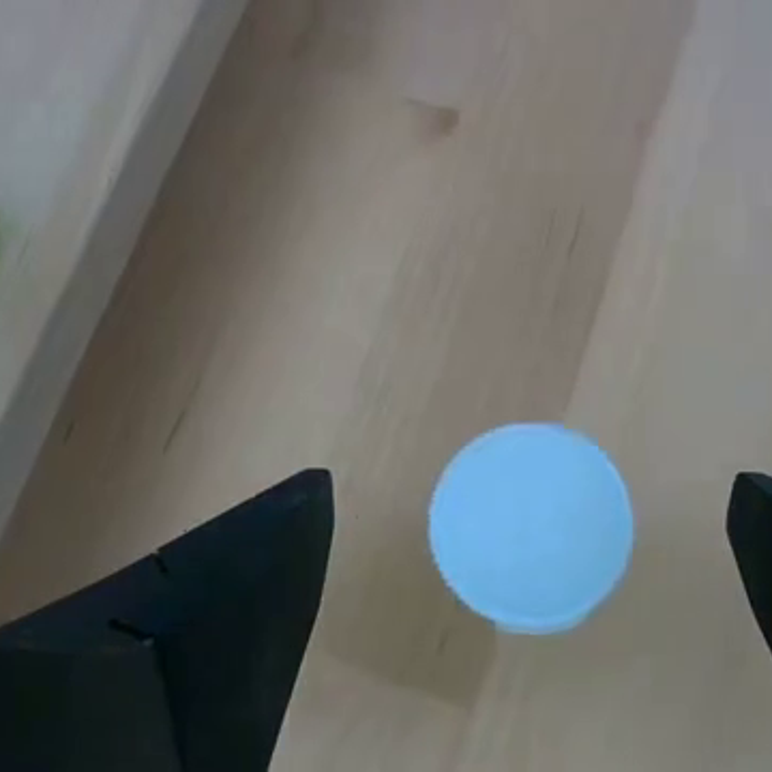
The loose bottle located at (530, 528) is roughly 2.7cm across.
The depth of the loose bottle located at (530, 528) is 9.1cm.
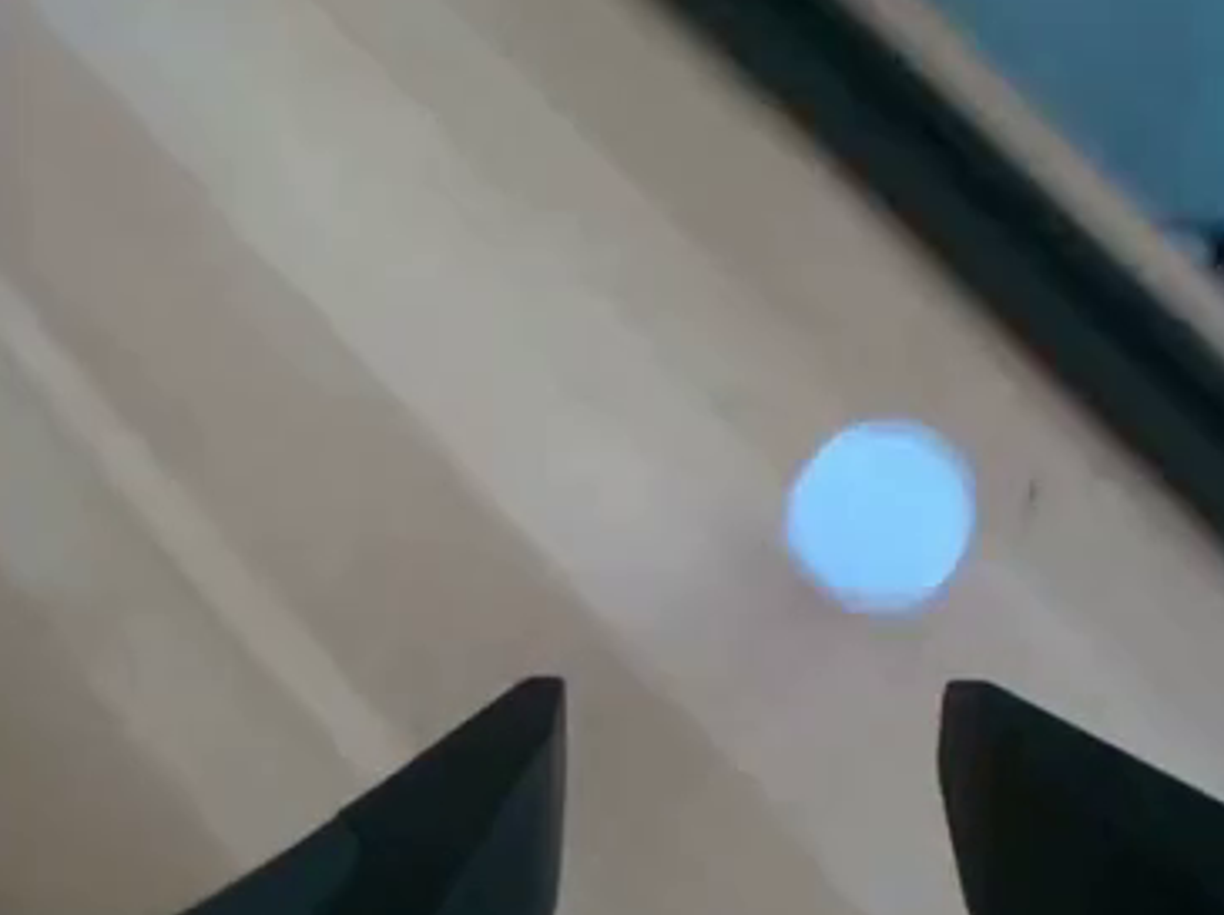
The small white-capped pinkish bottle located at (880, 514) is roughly 2.8cm across.
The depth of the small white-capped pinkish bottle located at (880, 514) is 16.3cm.
